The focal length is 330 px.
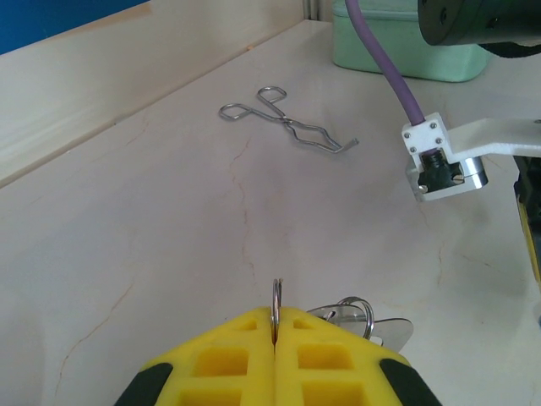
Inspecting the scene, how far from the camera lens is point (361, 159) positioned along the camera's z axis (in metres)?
0.371

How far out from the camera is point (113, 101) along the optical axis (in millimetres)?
533

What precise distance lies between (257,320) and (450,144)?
15.5cm

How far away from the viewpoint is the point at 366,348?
0.069 meters

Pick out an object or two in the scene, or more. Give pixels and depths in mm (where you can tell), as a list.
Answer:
- forceps (286, 121): 441 mm
- keyring (275, 298)

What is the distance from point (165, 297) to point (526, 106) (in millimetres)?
459

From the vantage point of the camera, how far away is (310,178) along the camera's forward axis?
360 mm

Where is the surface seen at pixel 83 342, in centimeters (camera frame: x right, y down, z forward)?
(-14.7, 11.0, 25.8)

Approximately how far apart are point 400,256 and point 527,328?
0.094 m

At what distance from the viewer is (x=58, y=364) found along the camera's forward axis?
24.8 centimetres

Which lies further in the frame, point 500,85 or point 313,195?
point 500,85

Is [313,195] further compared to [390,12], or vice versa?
[390,12]

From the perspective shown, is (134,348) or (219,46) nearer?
(134,348)

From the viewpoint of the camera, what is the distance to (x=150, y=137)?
0.466 metres

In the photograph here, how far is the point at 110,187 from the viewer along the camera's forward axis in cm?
39.7

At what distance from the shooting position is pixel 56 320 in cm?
27.6

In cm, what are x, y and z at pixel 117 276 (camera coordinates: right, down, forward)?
(-13.9, 6.7, 30.1)

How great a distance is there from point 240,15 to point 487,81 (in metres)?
0.459
